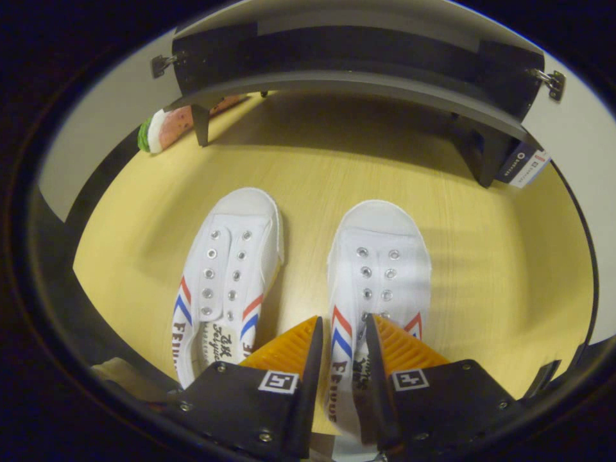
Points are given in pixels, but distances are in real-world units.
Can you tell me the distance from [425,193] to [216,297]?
0.806 feet

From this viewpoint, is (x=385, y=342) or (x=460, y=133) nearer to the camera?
(x=385, y=342)

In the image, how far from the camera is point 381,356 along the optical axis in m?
0.083

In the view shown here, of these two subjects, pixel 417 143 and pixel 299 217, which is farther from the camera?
pixel 417 143

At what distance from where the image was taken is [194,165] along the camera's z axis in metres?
0.290

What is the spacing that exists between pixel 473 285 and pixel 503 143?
205 mm

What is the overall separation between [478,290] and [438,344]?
0.076m

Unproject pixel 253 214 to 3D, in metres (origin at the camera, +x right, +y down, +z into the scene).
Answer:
(-0.046, -0.016, 0.171)

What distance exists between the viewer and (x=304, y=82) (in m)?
0.162

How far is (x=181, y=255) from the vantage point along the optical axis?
0.207 m

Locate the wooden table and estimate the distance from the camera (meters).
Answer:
(495, 269), 0.151 meters

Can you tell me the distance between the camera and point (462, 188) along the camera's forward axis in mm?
211

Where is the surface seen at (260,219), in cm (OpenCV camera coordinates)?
(-3.9, -1.1, 16.7)

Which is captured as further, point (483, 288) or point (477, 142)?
point (477, 142)

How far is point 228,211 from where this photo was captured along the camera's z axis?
176mm

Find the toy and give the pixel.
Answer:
(165, 128)

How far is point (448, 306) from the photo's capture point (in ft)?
0.476

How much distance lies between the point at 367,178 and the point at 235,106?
0.428 m

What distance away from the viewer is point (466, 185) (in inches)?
8.39
